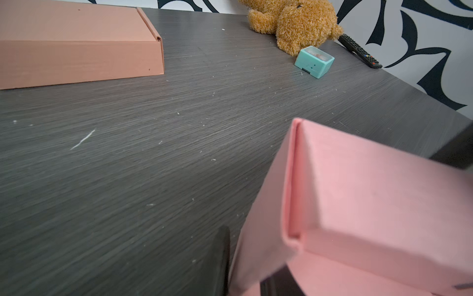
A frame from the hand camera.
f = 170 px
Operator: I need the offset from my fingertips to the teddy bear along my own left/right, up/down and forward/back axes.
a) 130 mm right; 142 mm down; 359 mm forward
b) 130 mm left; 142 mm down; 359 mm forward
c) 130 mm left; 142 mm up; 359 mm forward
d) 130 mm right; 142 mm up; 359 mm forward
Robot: d) 130 mm right; 142 mm up; 359 mm forward
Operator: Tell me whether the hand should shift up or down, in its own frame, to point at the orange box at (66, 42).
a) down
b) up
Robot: b) up
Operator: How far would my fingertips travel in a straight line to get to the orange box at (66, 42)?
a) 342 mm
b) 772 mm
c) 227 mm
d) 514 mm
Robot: c) 227 mm
